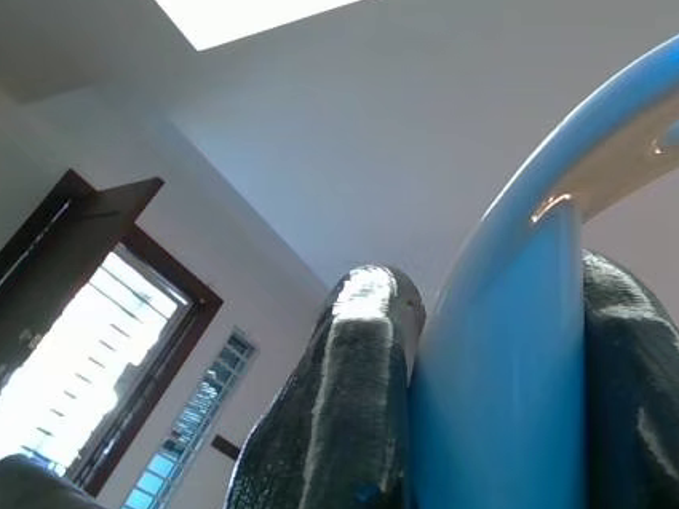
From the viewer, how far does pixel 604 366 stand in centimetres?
6.4

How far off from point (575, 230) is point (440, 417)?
26mm

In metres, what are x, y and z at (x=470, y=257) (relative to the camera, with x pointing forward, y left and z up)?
(0.073, -0.015, 0.000)

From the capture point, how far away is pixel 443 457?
67 millimetres

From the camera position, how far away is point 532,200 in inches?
2.73

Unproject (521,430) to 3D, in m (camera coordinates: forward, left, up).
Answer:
(0.064, -0.019, -0.018)

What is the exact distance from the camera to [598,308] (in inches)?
2.80

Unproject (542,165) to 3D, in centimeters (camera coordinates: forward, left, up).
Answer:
(7.1, -2.3, 1.0)

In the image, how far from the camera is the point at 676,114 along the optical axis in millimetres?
64

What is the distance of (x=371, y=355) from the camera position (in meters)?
0.071

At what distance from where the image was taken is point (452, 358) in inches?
2.70

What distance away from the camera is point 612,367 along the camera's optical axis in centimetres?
6.3

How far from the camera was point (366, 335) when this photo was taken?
0.243 ft

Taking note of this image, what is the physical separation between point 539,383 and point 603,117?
0.028 meters
